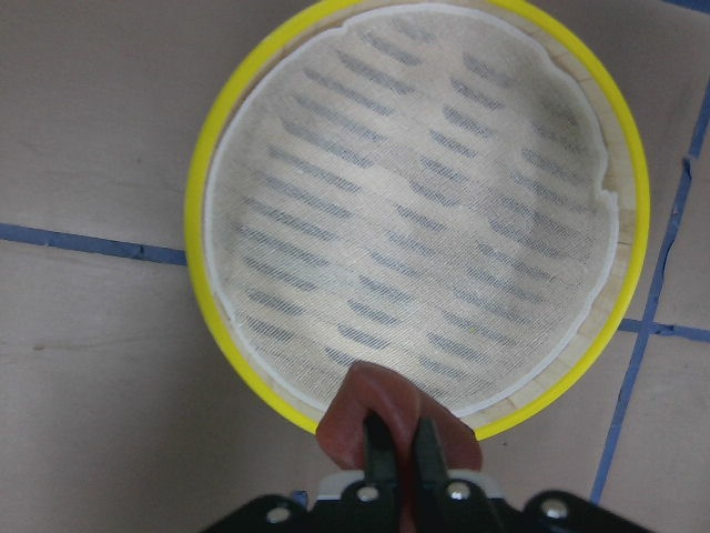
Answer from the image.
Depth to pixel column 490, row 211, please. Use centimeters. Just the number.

27.7

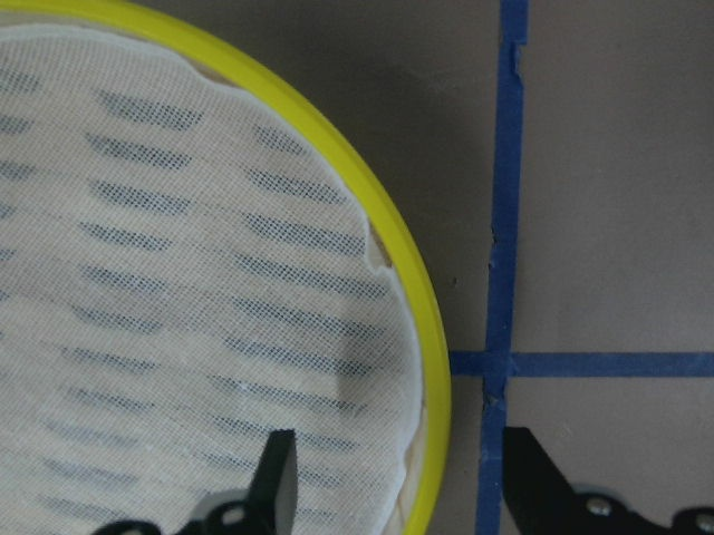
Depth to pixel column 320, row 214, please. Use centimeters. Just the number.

16.3

